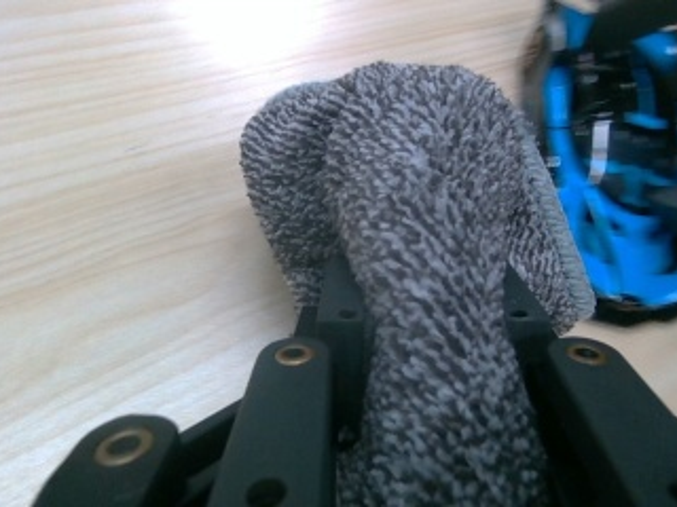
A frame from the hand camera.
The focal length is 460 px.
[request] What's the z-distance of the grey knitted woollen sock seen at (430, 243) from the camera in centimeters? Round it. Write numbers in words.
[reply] seven centimetres
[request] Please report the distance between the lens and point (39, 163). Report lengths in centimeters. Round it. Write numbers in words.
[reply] sixteen centimetres
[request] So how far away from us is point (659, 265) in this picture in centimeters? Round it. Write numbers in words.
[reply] fourteen centimetres
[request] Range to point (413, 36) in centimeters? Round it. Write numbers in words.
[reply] twenty-one centimetres
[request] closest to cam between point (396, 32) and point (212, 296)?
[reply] point (212, 296)
